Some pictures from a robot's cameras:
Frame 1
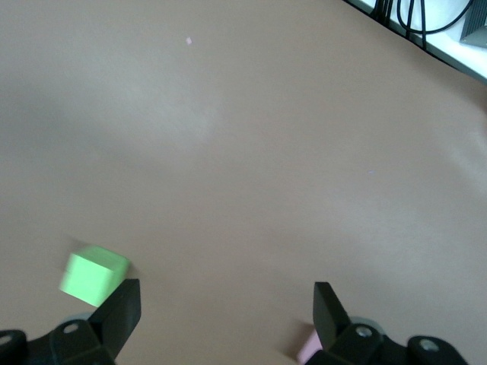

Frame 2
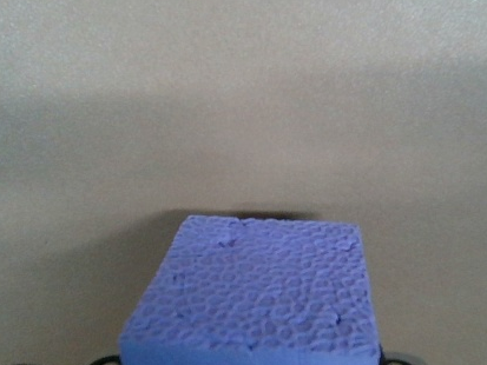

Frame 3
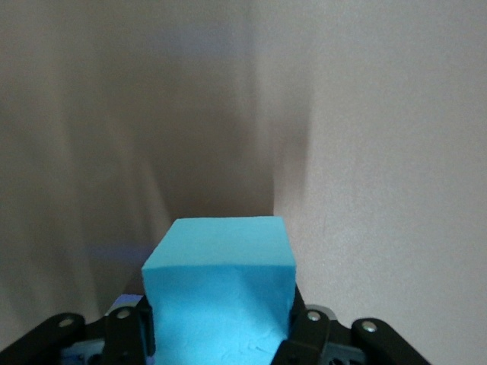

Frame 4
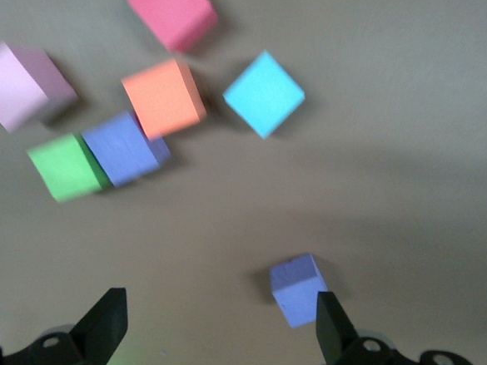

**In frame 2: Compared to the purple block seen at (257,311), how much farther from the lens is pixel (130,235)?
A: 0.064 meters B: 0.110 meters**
A

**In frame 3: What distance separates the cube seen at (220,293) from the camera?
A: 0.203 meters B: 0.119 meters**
B

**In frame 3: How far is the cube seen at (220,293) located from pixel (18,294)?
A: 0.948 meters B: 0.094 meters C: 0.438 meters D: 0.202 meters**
D

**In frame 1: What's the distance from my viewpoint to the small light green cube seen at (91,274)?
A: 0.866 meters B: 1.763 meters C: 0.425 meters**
C

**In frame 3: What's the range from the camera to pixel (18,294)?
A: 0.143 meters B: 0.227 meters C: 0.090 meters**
B

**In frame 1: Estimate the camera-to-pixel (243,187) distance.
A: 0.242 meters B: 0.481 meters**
B

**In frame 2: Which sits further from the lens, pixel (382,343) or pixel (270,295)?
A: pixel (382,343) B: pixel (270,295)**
A

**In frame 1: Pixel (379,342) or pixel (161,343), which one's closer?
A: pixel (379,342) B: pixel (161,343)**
A

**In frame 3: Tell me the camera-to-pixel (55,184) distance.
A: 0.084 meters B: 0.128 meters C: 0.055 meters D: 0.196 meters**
D

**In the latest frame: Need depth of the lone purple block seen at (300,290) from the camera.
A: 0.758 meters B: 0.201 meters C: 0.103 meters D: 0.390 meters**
D

